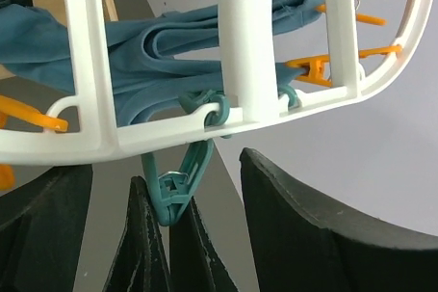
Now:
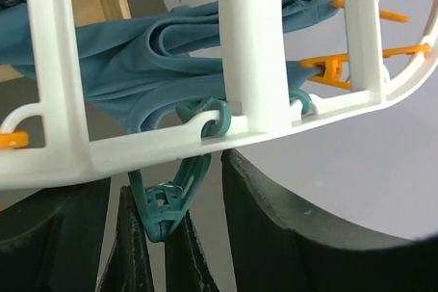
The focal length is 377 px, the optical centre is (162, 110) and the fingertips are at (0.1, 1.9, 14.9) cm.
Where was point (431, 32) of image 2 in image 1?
[403, 34]
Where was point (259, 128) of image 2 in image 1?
[252, 118]
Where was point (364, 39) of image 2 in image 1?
[342, 40]
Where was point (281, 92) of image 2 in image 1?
[271, 86]
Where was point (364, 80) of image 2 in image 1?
[342, 78]
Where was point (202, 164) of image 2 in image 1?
[205, 152]
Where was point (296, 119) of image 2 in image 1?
[284, 111]
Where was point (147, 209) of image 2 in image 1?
[159, 192]
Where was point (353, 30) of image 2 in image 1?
[334, 33]
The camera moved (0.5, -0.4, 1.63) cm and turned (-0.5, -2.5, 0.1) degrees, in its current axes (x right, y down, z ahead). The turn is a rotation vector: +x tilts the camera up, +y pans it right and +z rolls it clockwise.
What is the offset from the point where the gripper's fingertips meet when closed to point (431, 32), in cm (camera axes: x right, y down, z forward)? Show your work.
Same point in image 1: (403, 34)
Lens distortion: small, but there's too little parallax to triangulate reliably
Depth ≈ 21.4 cm
Right of the camera ≈ 15.5 cm
Down from the camera ≈ -4.5 cm
From the fingertips = (right, down, depth) - fingertips = (15.5, -4.5, 21.4) - (0.1, 1.9, 14.9) = (15.4, -6.4, 6.5) cm
Would the fingertips close on that exact spot? no
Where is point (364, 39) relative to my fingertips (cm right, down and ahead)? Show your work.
Same point in image 1: (342, 40)
Lens distortion: small
With the camera's turn undone = (342, 40) rotated by (0.5, 2.5, -0.1) degrees = (363, 35)
Parallax in y = 35 - 39 = -4 px, too small to triangulate
Depth ≈ 18.3 cm
Right of the camera = (x - centre x) · depth / focal length = (364 - 162) · 18.3 / 377 = 9.8 cm
Down from the camera = (y - centre y) · depth / focal length = (39 - 110) · 18.3 / 377 = -3.4 cm
From the fingertips = (right, down, depth) - fingertips = (9.8, -3.4, 18.3) - (0.1, 1.9, 14.9) = (9.7, -5.3, 3.4) cm
Would the fingertips close on that exact spot? no
